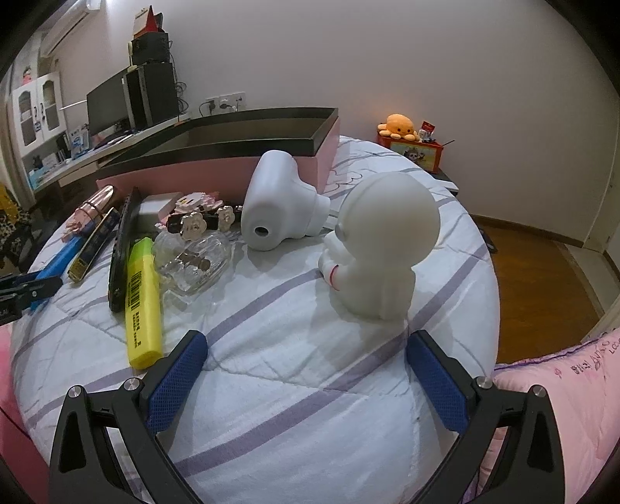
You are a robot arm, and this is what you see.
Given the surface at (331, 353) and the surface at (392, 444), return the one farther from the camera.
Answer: The surface at (331, 353)
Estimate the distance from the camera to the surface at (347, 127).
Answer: Approximately 44.4 inches
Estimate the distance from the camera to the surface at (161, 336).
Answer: Approximately 3.9 inches
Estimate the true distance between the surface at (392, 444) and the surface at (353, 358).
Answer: Approximately 1.6 inches
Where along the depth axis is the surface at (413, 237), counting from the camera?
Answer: Approximately 3.3 inches
